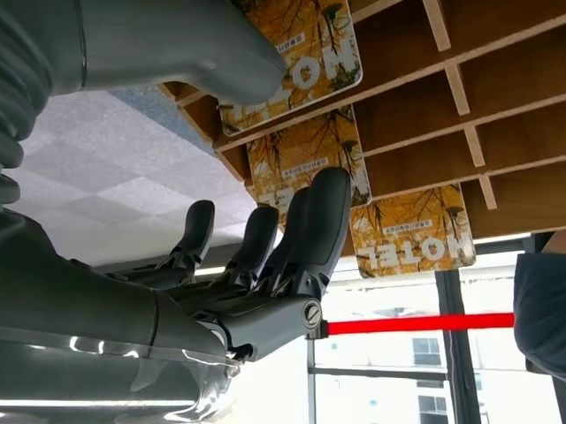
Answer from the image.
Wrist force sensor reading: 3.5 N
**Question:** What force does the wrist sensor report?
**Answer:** The wrist sensor reports a force of 3.5 N.

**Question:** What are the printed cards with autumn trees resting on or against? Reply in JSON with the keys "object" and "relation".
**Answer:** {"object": "printed cards", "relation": "against the wooden shelving with compartments"}

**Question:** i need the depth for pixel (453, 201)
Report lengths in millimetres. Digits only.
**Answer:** 142

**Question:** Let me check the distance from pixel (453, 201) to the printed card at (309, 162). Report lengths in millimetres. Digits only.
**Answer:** 54

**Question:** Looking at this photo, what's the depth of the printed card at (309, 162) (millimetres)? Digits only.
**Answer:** 140

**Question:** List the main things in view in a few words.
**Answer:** Robot hand, printed cards, wooden shelving, window, red strip, floor

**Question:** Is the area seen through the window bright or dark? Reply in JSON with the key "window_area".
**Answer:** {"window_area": "bright"}

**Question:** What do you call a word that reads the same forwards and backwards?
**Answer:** A word that reads the same in both directions is called a palindrome.

